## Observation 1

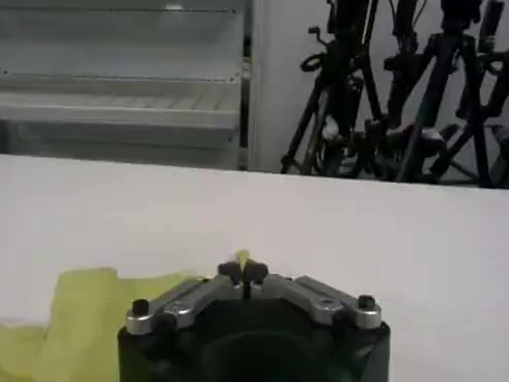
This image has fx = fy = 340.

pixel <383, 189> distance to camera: 349 mm
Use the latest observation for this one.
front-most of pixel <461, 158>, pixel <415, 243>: Pixel <415, 243>
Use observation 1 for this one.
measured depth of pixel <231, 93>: 1006 mm
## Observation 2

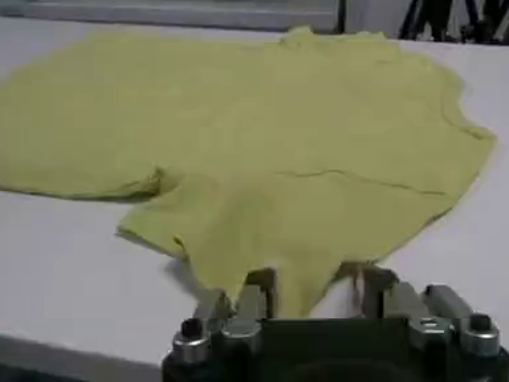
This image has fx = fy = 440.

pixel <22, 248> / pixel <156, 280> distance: 82 mm
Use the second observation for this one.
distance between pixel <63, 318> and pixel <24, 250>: 62 mm
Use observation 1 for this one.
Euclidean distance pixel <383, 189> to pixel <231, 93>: 740 mm
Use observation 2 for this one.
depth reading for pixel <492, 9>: 1101 mm
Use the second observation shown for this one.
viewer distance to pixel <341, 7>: 993 mm
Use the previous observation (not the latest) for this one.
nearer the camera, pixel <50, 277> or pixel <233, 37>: Pixel <50, 277>
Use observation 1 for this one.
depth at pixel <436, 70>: 908 mm
